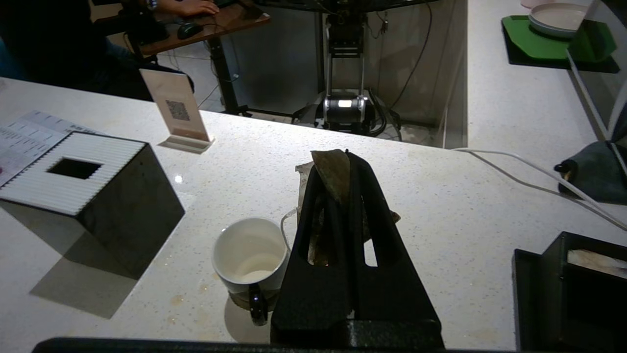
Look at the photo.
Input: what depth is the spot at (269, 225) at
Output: around 394 millimetres
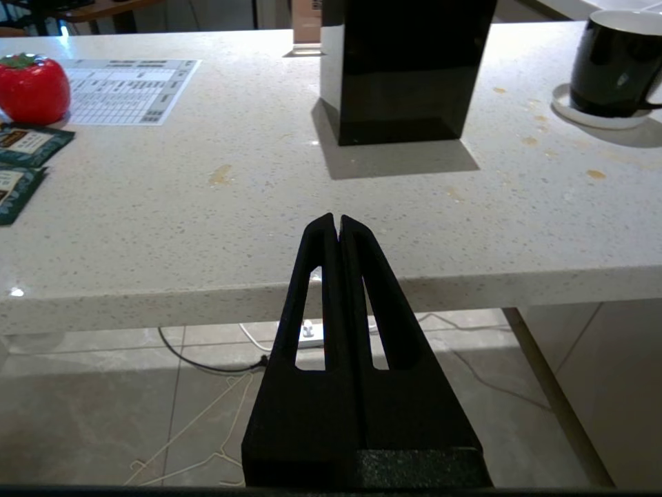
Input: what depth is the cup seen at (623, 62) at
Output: around 481 millimetres
